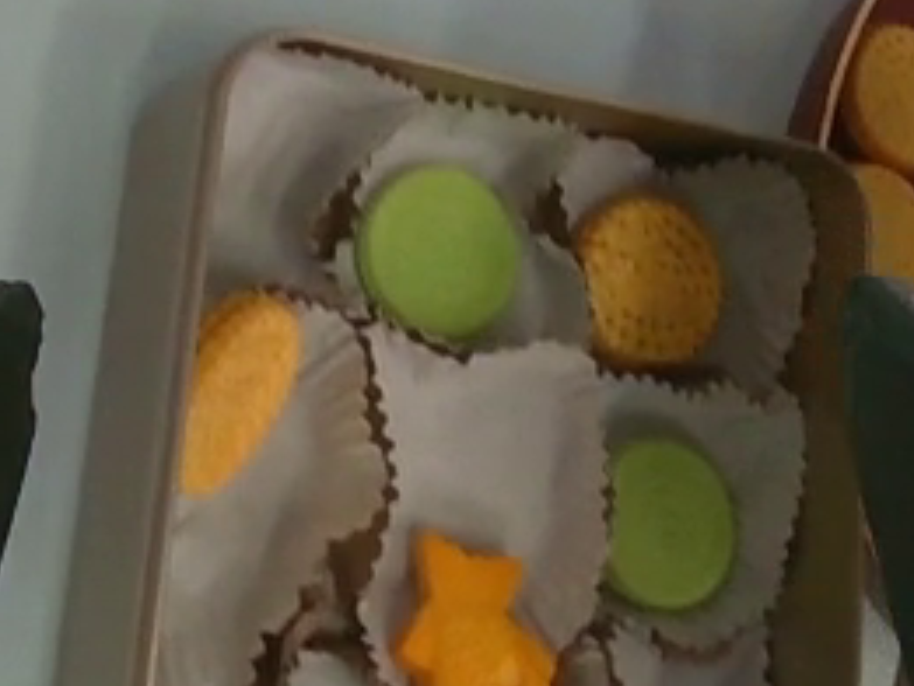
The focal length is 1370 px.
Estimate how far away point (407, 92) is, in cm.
33.0
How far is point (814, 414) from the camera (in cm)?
36.5
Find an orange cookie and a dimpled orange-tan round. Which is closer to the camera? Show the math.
Orange cookie: at (901, 92), depth ≈ 43.2 cm
Dimpled orange-tan round: at (246, 337), depth ≈ 29.3 cm
Comparison: 29.3 < 43.2
Closer to the camera: dimpled orange-tan round
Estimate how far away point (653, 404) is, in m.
0.361
